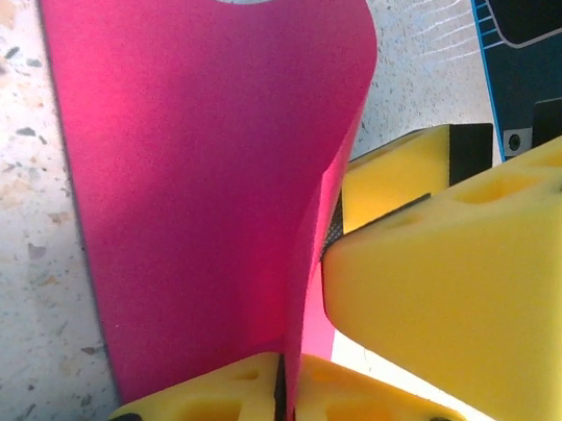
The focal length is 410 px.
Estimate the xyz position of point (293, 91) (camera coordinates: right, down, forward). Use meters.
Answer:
(0.004, -0.038, 0.132)

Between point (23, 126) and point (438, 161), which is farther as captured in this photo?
point (438, 161)

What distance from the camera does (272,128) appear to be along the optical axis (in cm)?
12.6

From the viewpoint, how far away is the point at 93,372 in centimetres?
7.6

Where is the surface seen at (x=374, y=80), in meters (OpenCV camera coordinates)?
(0.048, -0.067, 0.211)

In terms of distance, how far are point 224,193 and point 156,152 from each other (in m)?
0.022

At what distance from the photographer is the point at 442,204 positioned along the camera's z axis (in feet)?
0.213

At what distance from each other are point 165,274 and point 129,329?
14 mm

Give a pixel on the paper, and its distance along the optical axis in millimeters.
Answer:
(208, 162), 106 millimeters

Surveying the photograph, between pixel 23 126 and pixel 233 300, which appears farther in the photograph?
pixel 233 300

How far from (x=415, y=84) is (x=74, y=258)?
0.245 metres

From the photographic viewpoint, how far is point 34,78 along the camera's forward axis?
0.076 m

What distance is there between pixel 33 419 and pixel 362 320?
58 millimetres

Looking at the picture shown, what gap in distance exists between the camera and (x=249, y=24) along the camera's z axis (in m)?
0.126

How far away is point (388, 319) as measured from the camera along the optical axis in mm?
64

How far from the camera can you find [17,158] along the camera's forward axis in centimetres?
7.2

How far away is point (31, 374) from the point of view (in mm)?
68

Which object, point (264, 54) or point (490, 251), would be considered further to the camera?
point (264, 54)
